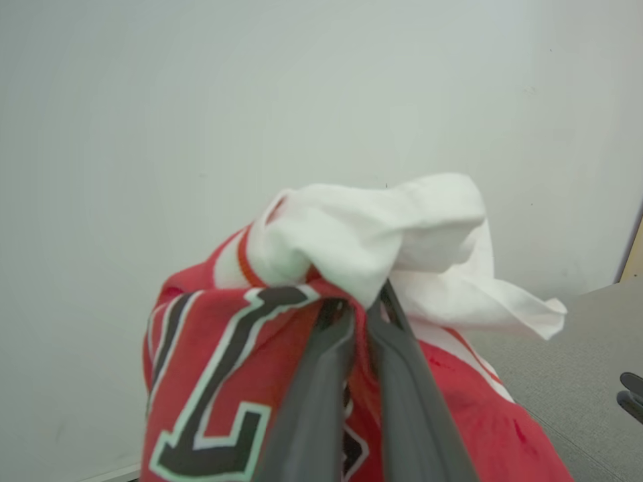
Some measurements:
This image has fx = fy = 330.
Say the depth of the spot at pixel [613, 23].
The spot at pixel [613, 23] is at a depth of 33.1 inches.

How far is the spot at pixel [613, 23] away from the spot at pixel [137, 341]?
The spot at pixel [137, 341] lies at a distance from the spot at pixel [613, 23] of about 56.1 inches.

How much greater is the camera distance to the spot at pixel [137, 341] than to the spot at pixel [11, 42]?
From the viewpoint, the spot at pixel [137, 341] is farther than the spot at pixel [11, 42] by approximately 5.9 inches.

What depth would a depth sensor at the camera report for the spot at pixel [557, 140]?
Along the camera's viewing axis, the spot at pixel [557, 140] is 34.5 inches out.

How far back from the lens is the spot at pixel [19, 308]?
The camera is separated from the spot at pixel [19, 308] by 18.7 inches.

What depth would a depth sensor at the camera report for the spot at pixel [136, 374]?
The spot at pixel [136, 374] has a depth from the camera of 22.4 inches.

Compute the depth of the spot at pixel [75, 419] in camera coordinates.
From where the picture was taken, the spot at pixel [75, 419] is about 21.4 inches away.

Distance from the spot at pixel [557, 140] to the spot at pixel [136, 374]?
Taking depth into account, the spot at pixel [136, 374] and the spot at pixel [557, 140] are 45.9 inches apart.

